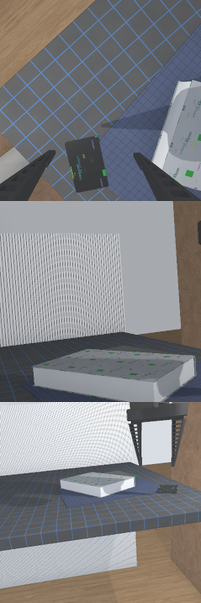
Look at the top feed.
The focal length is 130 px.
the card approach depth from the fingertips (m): 0.074
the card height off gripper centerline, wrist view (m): 0.055 down
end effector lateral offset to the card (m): 0.013 to the left
